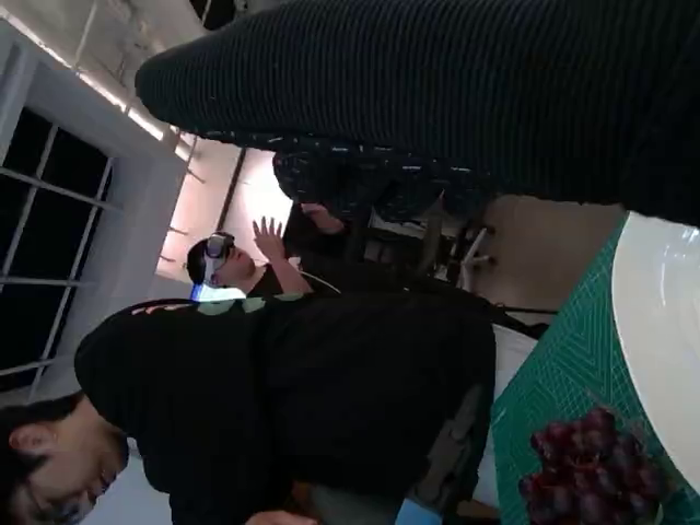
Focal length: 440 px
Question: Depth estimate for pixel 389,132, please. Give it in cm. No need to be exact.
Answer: It's about 8 cm away.

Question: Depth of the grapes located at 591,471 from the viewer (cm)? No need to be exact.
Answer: Close to 26 cm.

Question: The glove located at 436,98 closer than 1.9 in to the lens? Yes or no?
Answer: No

